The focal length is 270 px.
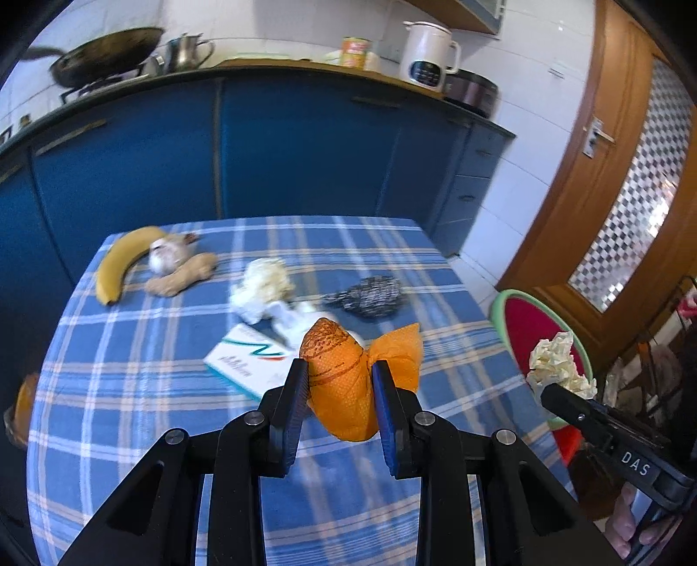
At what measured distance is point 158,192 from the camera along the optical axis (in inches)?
15.53

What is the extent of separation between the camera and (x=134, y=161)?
322 mm

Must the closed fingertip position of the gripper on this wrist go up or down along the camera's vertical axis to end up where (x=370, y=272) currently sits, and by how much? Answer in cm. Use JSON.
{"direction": "up", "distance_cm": 6.7}

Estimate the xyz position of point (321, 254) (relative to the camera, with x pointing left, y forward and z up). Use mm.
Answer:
(28, 348, 56)

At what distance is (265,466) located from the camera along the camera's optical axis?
0.217ft

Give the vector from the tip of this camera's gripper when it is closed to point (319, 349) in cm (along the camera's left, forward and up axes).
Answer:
(1.0, -1.0, 1.1)

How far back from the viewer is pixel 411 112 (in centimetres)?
59.3

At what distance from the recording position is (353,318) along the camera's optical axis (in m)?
0.281

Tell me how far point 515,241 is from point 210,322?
1392mm

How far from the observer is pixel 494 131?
85.4 centimetres

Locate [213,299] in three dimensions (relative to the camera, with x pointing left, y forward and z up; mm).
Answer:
(139, 266, -2)

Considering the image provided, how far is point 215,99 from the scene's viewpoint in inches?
13.49

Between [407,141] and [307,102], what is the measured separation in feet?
1.143

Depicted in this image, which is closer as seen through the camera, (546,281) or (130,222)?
(130,222)

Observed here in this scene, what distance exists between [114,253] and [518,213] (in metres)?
1.469

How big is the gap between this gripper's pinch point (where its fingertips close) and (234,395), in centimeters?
12.1

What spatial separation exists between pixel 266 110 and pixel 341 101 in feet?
0.574

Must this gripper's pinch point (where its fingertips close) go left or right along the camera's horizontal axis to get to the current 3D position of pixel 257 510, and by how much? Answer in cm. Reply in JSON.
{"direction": "left", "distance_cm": 2.0}

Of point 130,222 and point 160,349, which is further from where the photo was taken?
point 130,222

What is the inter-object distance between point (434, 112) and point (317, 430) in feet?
2.780

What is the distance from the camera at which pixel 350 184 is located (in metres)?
0.670

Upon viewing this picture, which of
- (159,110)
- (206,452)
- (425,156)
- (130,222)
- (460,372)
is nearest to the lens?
(206,452)

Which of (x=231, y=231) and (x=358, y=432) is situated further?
(x=231, y=231)

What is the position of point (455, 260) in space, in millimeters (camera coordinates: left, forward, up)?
(-641, 1431, 214)

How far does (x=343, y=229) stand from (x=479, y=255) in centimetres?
122.5

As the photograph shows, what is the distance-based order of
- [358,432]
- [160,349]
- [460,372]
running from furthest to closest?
[460,372] → [160,349] → [358,432]

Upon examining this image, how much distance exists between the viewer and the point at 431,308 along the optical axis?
0.310 m
